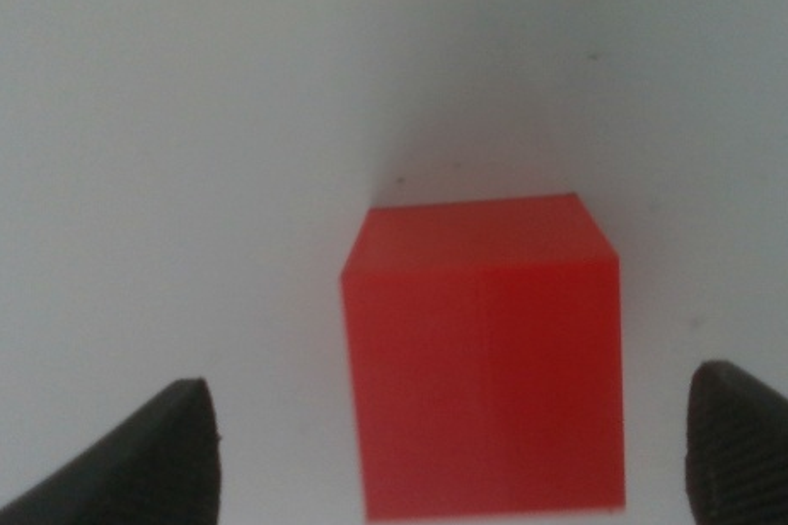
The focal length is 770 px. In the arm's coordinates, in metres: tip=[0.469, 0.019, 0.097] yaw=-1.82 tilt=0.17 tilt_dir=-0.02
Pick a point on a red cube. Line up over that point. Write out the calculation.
Red cube: at (481, 360)
Going straight down, the gripper lands at: (466, 371)
Offset right in the image ~ 0.004 m
Offset up in the image ~ 0.002 m
Image right, in the arm's axes = (cos(yaw), sin(yaw)) = (cos(-1.82), sin(-1.82)) = (-0.247, -0.969)
Image up, in the arm's axes = (-sin(yaw), cos(yaw)) = (0.969, -0.247)
Move = offset right * image right + offset up * image up = 0.004 * (-0.247, -0.969) + 0.002 * (0.969, -0.247) = (0.001, -0.004) m
New position = tip + move = (0.469, 0.019) + (0.001, -0.004) = (0.470, 0.015) m
Length of the move = sqrt(0.001**2 + (-0.004)**2) = 0.004 m
Lined up before moving (within 0.02 m)? 0.004 < 0.02, so yes
